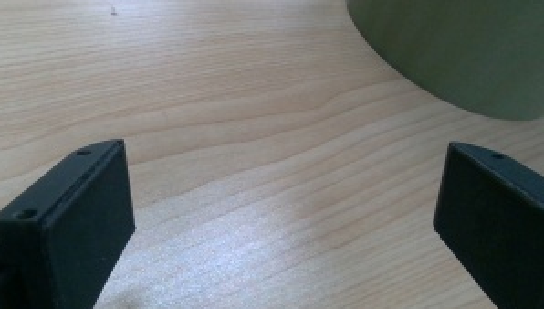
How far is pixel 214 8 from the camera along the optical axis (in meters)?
0.226

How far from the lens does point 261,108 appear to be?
189mm

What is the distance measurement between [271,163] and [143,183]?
0.054 metres

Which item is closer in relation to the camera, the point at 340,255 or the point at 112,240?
the point at 112,240

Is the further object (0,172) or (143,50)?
(143,50)

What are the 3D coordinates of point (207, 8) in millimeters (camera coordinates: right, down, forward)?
(-36, -82, 224)

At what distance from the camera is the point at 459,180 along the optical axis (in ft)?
0.318

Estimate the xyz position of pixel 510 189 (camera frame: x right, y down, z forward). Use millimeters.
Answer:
(48, 7, 80)

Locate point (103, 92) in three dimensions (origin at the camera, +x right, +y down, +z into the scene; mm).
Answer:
(-73, -27, 170)

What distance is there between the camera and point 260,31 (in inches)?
8.81

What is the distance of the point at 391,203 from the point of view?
175 mm

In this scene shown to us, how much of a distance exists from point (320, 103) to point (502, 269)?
132mm

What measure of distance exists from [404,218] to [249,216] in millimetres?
69

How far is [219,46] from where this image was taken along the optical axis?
0.207 metres

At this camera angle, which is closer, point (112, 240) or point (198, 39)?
point (112, 240)

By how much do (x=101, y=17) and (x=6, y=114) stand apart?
0.072 metres

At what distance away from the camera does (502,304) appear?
0.082m

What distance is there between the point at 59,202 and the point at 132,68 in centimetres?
12.5

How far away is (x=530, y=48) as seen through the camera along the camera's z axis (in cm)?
19.5

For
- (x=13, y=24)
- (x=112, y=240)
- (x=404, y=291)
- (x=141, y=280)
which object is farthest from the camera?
(x=13, y=24)

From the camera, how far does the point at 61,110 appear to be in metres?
0.159

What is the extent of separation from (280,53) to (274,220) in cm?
10.1

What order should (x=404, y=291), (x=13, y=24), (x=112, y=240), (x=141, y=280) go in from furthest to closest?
(x=13, y=24) → (x=404, y=291) → (x=141, y=280) → (x=112, y=240)
